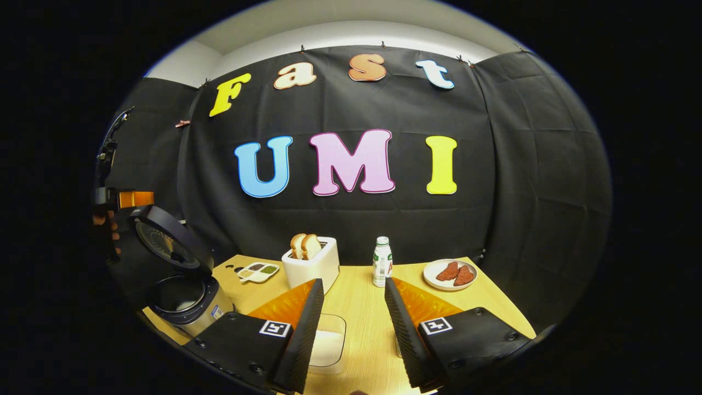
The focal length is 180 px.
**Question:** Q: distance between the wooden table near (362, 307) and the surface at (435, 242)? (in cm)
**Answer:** Straight line: 52.7 cm.

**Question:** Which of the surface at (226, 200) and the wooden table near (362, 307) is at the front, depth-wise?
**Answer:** It looks like the wooden table near (362, 307) is nearer.

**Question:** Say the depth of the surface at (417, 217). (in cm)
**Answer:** Roughly 77.6 cm from the viewpoint.

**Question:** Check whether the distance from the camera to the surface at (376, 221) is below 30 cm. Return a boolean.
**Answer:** false

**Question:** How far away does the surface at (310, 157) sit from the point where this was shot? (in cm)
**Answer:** The surface at (310, 157) sits about 76.5 cm away.

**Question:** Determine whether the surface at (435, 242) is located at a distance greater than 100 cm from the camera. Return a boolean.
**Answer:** false

